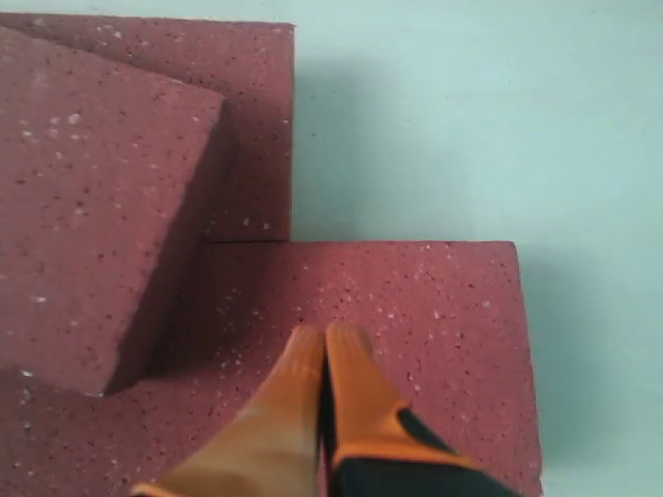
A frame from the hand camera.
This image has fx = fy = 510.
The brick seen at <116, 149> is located 118 mm from the end effector's fingertips.
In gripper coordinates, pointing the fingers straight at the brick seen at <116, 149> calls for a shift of 76 mm left and 33 mm up.
